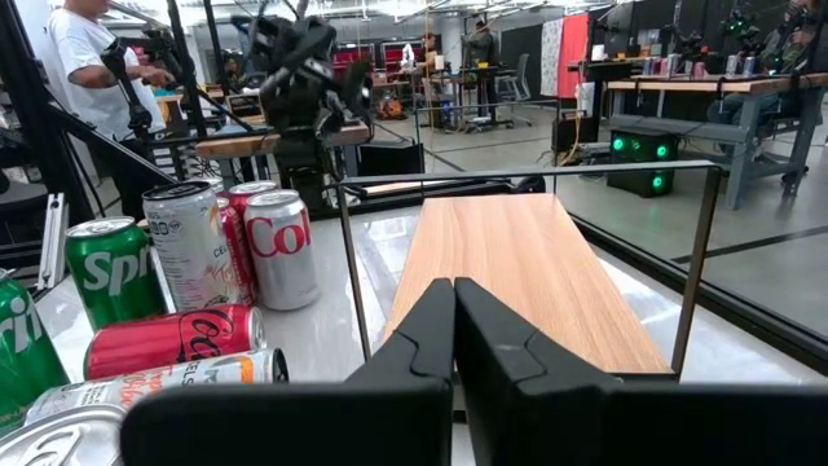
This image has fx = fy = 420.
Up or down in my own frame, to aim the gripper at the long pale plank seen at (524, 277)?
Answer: In the gripper's frame, the vertical direction toward the long pale plank seen at (524, 277) is down.
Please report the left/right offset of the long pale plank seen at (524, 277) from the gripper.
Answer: The lateral offset of the long pale plank seen at (524, 277) from the gripper fingertips is 3.6 in right.
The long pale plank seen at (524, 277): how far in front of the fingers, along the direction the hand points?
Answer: Ignoring sideways offset, the long pale plank seen at (524, 277) is ahead of the fingertips along the tool axis by 9.8 in.
